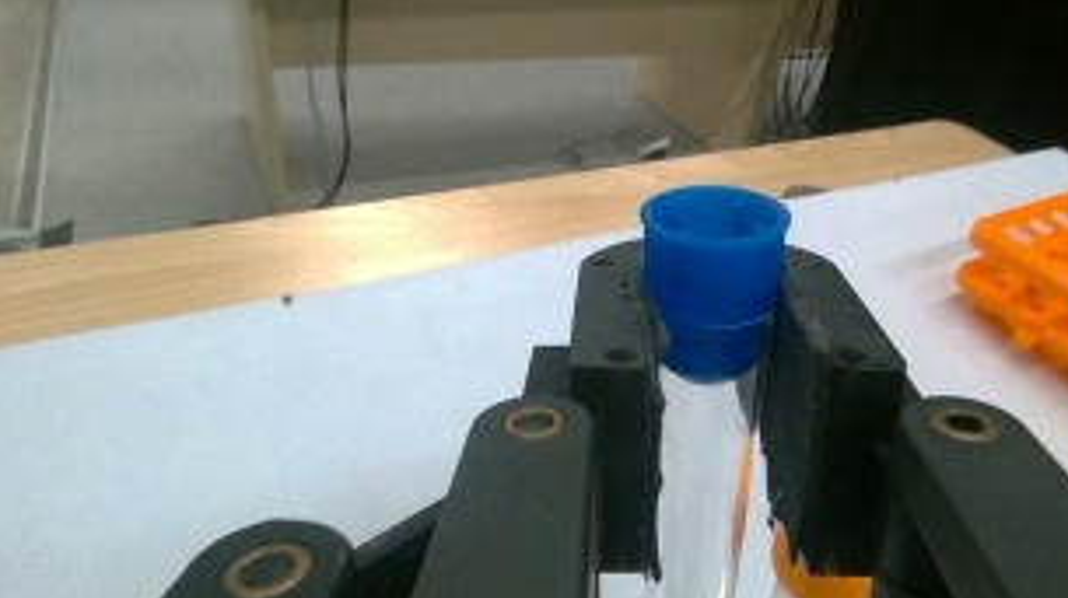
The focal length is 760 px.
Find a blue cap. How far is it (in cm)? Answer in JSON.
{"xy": [730, 312], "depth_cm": 9.5}
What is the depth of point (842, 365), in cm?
7.8
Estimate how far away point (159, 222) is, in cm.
150.6
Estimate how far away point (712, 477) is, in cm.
10.1
